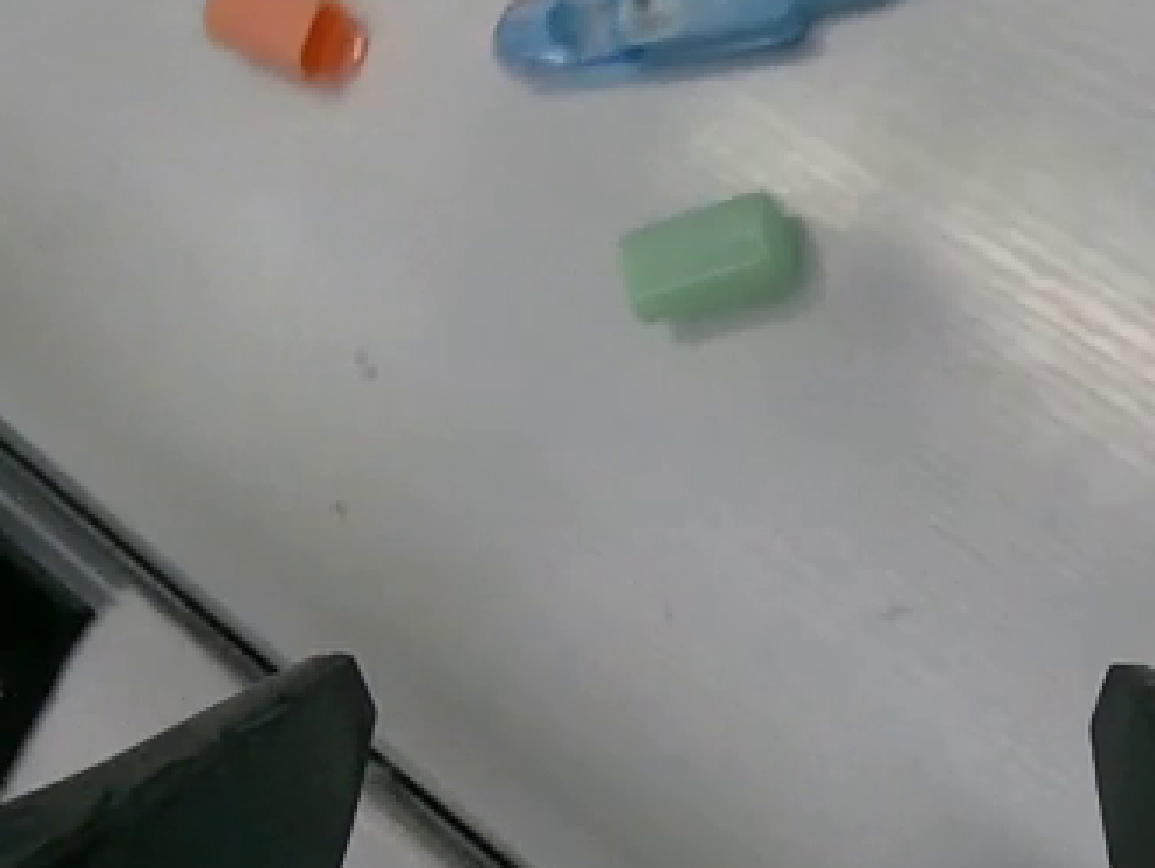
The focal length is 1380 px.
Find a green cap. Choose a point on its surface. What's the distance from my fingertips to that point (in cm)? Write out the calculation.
Where the fingertips would meet: pixel (722, 695), depth ≈ 14.9 cm
Green cap: pixel (708, 257), depth ≈ 32.4 cm
Ahead = object depth − fingertip depth = 32.4 − 14.9 = 17.5 cm
Right of the fingertips ≈ -1.0 cm
Down from the fingertips ≈ -8.1 cm
Total distance = √(ahead² + right² + down²) = √(17.5² + (-1.0)² + (-8.1)²) = 19.3 cm
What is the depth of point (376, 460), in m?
0.376
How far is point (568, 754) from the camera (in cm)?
35.0
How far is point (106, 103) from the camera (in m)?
0.417
